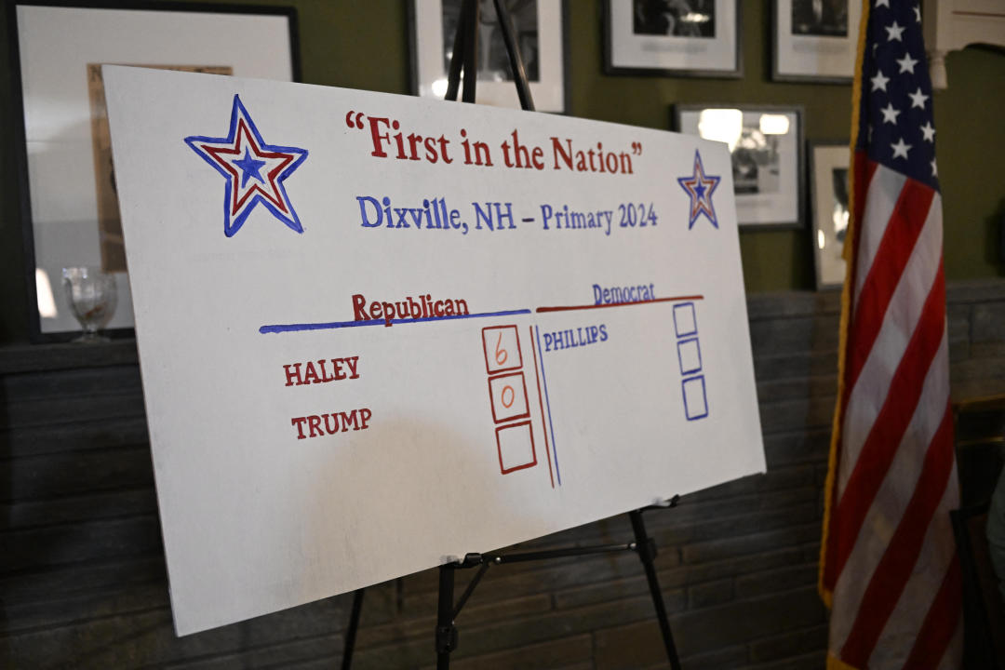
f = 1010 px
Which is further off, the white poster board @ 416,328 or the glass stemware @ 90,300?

The glass stemware is further away.

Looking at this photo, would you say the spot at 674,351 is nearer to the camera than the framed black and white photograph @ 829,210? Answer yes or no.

yes

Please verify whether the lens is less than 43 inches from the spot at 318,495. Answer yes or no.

no

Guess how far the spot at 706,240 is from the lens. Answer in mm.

2109 millimeters, roughly.

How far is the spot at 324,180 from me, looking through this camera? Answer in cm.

That's 162.8 centimeters.

